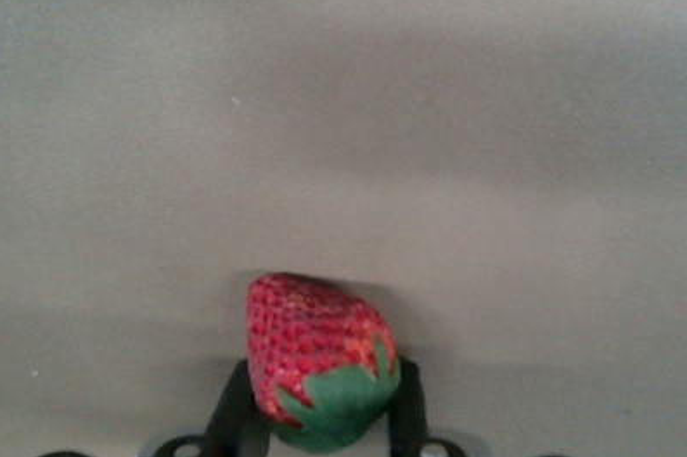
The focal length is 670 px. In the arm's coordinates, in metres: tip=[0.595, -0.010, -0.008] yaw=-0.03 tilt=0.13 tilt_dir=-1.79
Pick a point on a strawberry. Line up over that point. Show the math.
Strawberry: pixel (322, 354)
Where the gripper would land: (330, 402)
Error right in the picture ≈ 0.001 m
Error up in the picture ≈ 0.028 m
Picture right, in the arm's axes = (cos(yaw), sin(yaw)) = (cos(-0.03), sin(-0.03)) = (1.000, -0.030)
Picture up, in the arm's axes = (-sin(yaw), cos(yaw)) = (0.030, 1.000)
Move = error right * picture right + error up * picture up = 0.001 * (1.000, -0.030) + 0.028 * (0.030, 1.000) = (0.002, 0.028) m
Target = tip + move = (0.595, -0.010) + (0.002, 0.028) = (0.597, 0.018) m
Length of the move = sqrt(0.002^2 + 0.028^2) = 0.028 m
Lined up before moving (within 0.02 m)? 0.028 >= 0.02, so no
